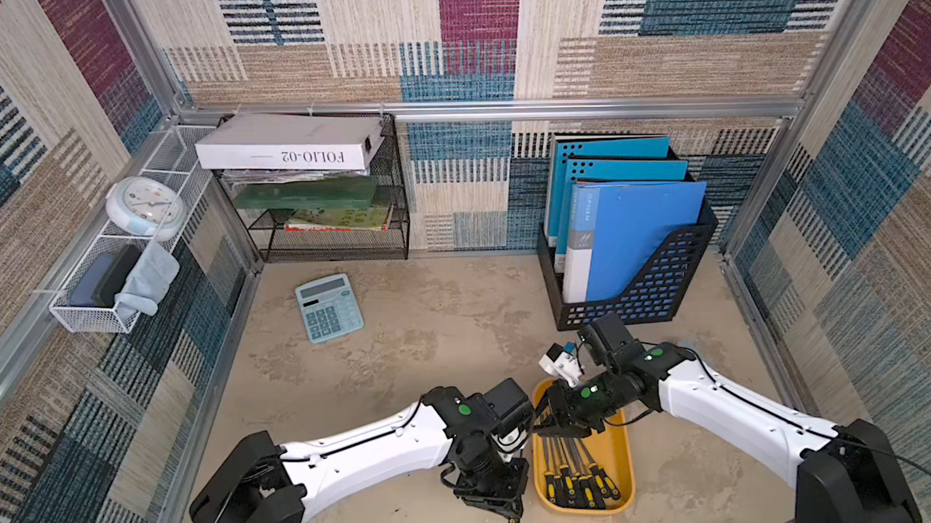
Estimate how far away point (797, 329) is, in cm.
102.8
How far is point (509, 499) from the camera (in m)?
0.67
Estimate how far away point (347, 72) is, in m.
0.91
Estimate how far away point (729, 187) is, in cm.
114.1
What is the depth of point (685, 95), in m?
0.96
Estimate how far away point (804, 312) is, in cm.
101.0
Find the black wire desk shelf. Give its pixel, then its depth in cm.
(293, 181), 82.0 cm
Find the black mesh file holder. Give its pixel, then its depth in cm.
(651, 289), 100.8 cm
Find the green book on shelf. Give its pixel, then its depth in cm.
(347, 192), 103.2 cm
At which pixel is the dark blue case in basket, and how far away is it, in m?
(105, 273), 0.663 m
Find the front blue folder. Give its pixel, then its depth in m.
(615, 229), 0.940 m
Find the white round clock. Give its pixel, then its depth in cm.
(147, 206), 76.3 cm
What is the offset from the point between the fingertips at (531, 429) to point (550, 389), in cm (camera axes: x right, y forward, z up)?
2.5, -4.1, 7.2
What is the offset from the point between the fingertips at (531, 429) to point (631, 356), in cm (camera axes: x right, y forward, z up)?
12.4, -11.7, 13.1
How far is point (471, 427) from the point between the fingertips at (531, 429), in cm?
26.1
